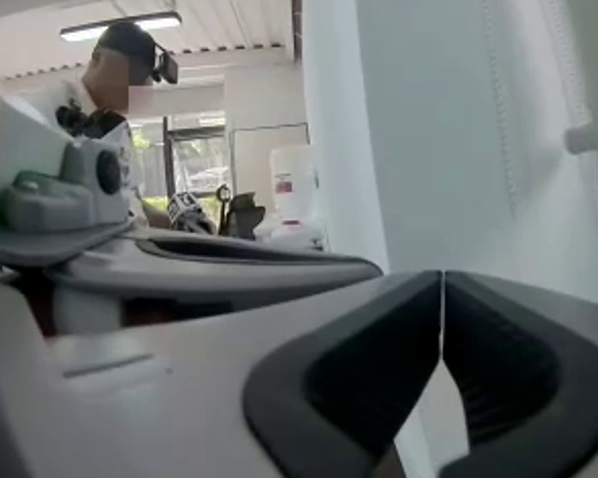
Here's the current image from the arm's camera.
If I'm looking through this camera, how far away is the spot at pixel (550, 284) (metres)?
0.202 metres
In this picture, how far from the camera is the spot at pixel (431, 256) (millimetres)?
200 millimetres
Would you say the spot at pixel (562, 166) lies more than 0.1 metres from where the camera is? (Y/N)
Y
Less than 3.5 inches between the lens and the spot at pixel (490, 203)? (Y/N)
N
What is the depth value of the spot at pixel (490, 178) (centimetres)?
18.7 centimetres
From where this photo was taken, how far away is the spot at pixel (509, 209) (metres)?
0.191 metres
